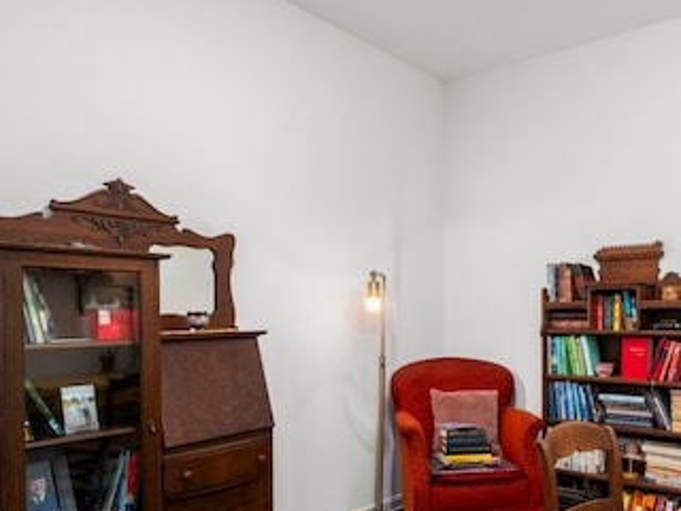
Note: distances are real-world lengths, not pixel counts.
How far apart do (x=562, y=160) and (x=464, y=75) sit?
41.3 inches

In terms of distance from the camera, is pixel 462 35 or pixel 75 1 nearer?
pixel 75 1

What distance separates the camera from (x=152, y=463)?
96.8 inches

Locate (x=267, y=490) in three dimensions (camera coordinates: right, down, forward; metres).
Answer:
(-0.31, 1.05, 2.76)

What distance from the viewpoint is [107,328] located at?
2.49m

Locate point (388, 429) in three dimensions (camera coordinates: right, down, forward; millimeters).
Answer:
(316, 1119, 3901)

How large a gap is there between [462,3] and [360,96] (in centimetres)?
85

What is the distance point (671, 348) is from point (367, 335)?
179 centimetres

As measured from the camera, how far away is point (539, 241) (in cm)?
390

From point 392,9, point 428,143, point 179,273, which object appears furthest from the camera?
point 428,143

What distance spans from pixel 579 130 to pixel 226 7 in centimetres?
212

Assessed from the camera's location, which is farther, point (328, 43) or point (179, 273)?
point (328, 43)

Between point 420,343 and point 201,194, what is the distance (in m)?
1.78

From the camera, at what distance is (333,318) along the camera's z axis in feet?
12.0

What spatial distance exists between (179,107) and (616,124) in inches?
95.4

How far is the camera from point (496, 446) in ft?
11.6

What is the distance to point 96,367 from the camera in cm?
251

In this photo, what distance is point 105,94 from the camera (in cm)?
292

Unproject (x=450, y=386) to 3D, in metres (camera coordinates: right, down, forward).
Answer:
(0.69, 0.82, 3.76)

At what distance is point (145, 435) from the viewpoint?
2462mm

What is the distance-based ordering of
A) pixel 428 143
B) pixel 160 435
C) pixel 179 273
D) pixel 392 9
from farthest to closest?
pixel 428 143, pixel 392 9, pixel 179 273, pixel 160 435

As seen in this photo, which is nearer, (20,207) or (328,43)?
(20,207)

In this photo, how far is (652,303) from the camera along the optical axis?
3029 mm
